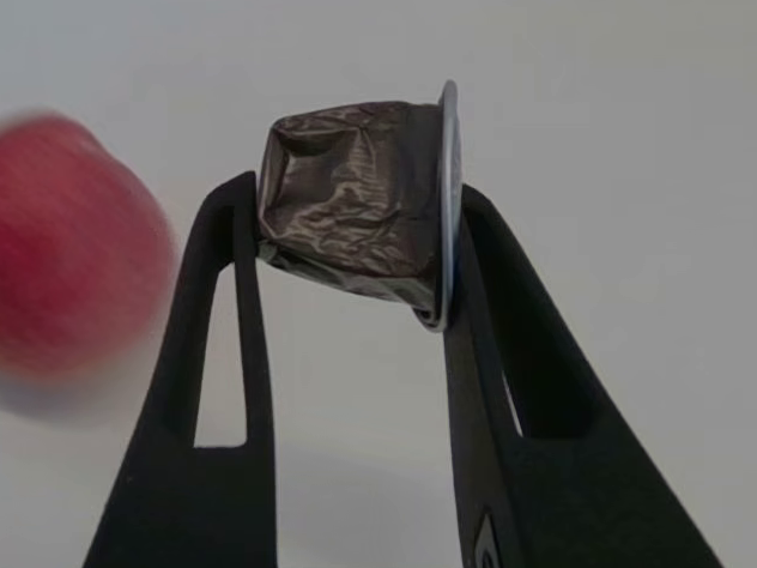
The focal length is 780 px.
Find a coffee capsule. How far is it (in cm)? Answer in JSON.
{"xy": [356, 201], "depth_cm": 10.9}
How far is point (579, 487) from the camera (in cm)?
7.1
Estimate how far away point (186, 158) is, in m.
0.292
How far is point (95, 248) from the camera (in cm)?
20.5
